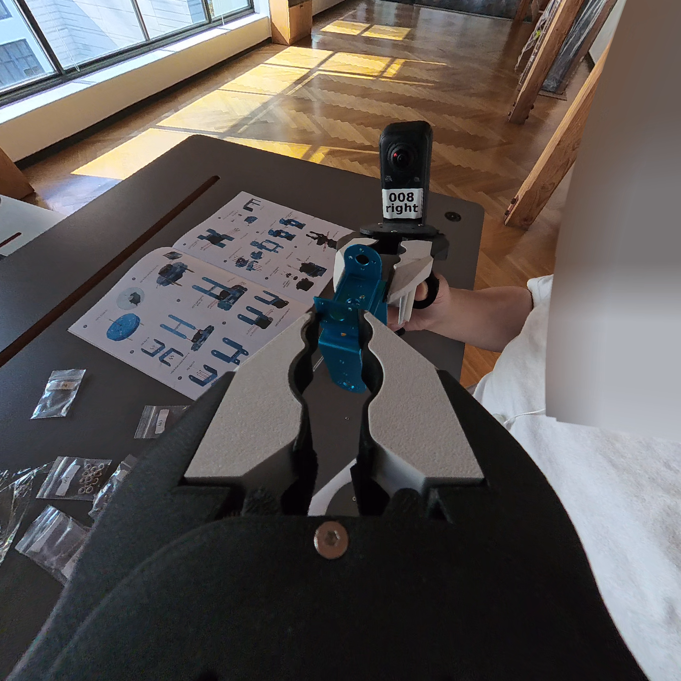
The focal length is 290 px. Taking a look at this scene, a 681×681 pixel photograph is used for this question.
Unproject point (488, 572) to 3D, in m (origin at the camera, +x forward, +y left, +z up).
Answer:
(0.046, -0.024, -0.037)

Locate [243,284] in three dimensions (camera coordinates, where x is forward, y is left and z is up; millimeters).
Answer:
(463, 157, 90)

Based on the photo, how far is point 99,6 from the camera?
9.238ft

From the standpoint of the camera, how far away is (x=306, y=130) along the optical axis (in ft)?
10.357

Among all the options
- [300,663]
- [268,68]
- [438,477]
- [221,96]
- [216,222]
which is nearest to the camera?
[300,663]

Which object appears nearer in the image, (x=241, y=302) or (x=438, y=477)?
(x=438, y=477)

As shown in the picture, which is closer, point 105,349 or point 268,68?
point 105,349

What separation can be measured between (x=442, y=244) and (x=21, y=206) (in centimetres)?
181.2

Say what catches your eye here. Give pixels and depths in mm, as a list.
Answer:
- blue perforated metal bracket (341,342): 160 mm
- dark table (110,265): 484 mm
- open manual (206,287): 451 mm

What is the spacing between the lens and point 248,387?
0.089 meters

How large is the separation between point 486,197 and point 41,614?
10.909 feet

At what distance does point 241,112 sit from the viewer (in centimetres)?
330.6

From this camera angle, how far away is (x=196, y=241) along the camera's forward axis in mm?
522

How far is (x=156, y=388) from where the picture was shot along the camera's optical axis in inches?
14.65

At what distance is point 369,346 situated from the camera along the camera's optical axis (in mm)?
107

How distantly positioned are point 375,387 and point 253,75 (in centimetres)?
548.1

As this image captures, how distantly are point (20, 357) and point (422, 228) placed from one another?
53.4 cm

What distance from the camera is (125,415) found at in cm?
35.1
